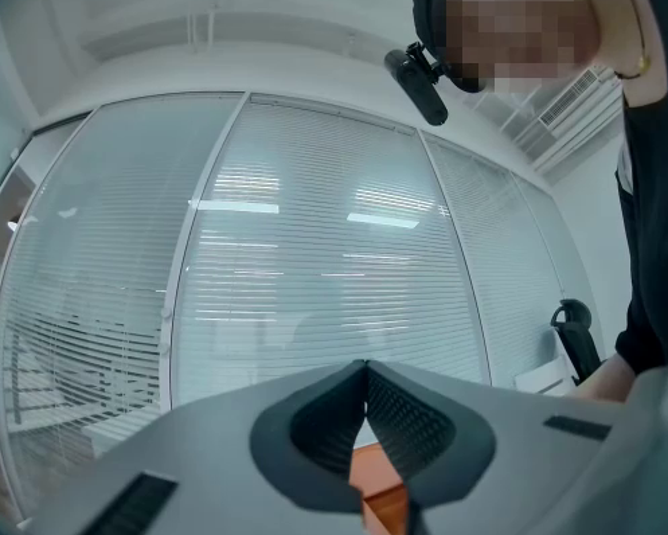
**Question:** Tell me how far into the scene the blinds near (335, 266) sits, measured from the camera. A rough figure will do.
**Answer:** roughly 68 cm

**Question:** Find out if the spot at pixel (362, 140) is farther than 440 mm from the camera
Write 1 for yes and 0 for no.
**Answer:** 1

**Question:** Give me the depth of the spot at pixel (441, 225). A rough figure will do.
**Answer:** roughly 85 cm

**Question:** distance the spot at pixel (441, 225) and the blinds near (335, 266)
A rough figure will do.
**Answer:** roughly 56 cm

